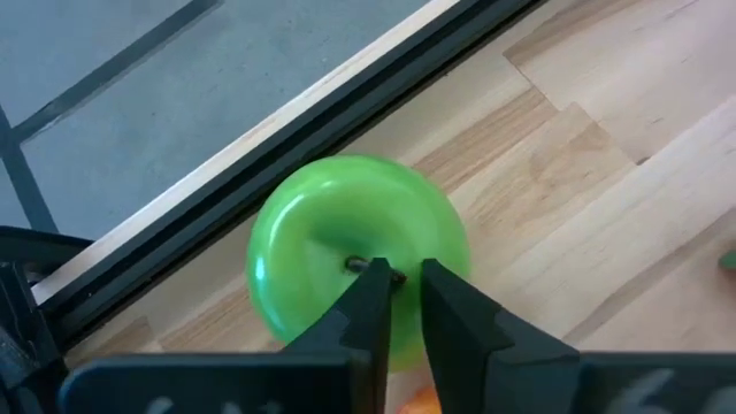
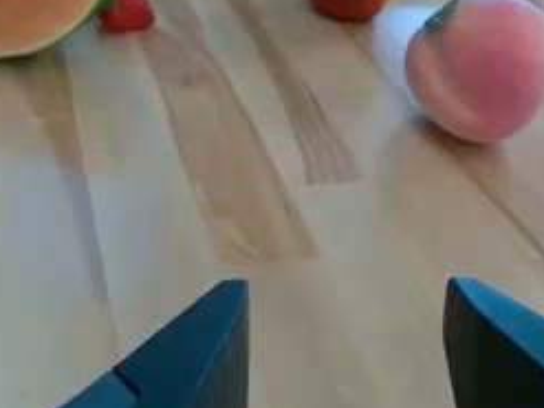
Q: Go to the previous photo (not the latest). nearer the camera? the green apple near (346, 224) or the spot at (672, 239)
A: The green apple near (346, 224).
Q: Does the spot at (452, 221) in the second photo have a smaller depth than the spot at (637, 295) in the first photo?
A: Nope.
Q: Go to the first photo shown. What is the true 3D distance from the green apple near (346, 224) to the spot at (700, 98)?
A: 18.1 cm.
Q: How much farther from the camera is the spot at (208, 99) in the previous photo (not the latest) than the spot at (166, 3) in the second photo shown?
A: 68.7 cm.
